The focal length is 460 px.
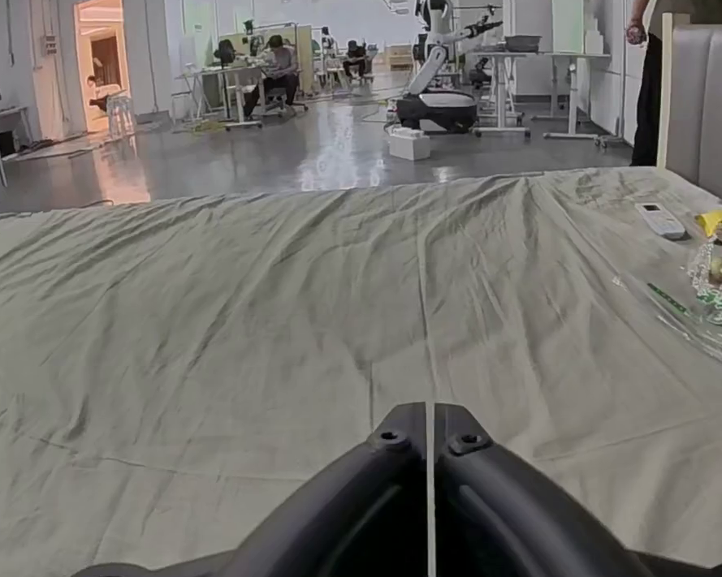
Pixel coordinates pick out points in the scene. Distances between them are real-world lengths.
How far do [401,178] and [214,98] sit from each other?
451.5cm

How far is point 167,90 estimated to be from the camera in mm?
6018

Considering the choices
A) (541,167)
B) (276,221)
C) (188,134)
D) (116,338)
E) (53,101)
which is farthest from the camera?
(53,101)

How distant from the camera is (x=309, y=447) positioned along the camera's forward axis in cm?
38.0

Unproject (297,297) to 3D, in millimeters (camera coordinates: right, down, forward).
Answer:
(-82, 13, 599)

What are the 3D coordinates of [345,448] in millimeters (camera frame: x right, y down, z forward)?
(-15, 134, 375)

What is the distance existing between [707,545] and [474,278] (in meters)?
0.425

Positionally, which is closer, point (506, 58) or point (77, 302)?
point (77, 302)

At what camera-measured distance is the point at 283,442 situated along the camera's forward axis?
386 millimetres

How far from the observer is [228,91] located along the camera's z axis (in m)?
5.488

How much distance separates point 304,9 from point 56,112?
438.6 centimetres

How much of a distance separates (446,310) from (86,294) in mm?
541

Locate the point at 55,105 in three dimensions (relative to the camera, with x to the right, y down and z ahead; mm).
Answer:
(-4871, -2553, 5843)

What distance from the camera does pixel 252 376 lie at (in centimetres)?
46.8

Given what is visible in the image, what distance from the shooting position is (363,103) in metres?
5.658

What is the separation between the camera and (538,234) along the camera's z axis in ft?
2.255

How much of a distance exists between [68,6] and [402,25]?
210.11 inches

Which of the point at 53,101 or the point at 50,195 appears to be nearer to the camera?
the point at 50,195

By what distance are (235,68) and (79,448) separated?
19.123ft

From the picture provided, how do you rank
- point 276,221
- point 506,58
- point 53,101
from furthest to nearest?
point 53,101 → point 506,58 → point 276,221

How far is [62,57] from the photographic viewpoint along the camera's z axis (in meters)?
5.702

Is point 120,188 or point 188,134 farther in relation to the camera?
point 188,134

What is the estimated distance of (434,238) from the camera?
0.719 m
